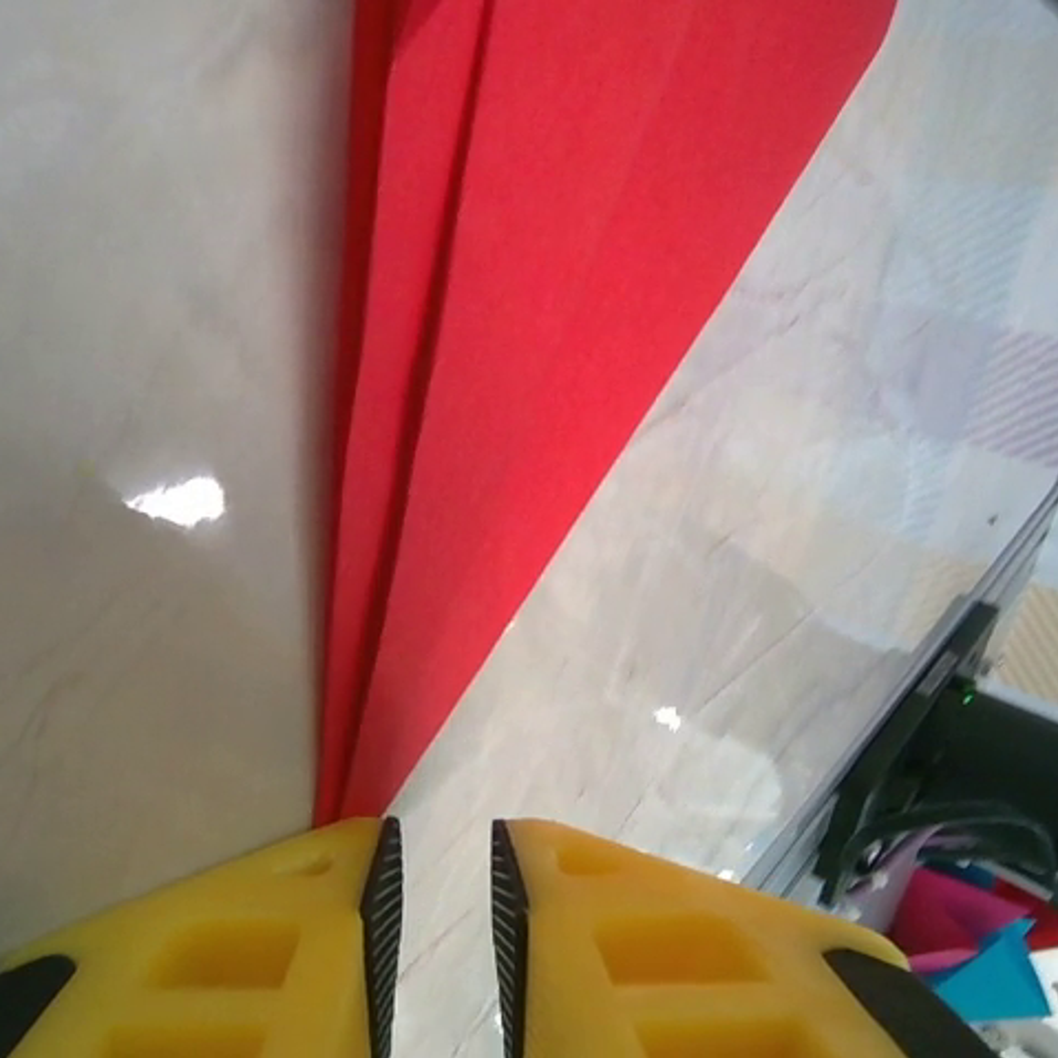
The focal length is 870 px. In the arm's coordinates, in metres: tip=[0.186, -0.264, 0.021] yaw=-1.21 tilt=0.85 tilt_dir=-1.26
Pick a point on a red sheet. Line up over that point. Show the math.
Red sheet: at (593, 155)
Where the gripper would land: (390, 825)
Gap right in the picture ≈ 0.027 m
Gap up in the picture ≈ 0.068 m
Picture right, in the arm's axes = (cos(yaw), sin(yaw)) = (cos(-1.21), sin(-1.21)) = (0.353, -0.936)
Picture up, in the arm's axes = (-sin(yaw), cos(yaw)) = (0.936, 0.353)
Move = gap right * picture right + gap up * picture up = 0.027 * (0.353, -0.936) + 0.068 * (0.936, 0.353) = (0.073, -0.001) m
Goal = tip + move = (0.186, -0.264) + (0.073, -0.001) = (0.259, -0.265) m
Distance to move = sqrt(0.073^2 + (-0.001)^2) = 0.073 m
Lined up to begin with (within 0.02 m)? 0.073 >= 0.02, so no
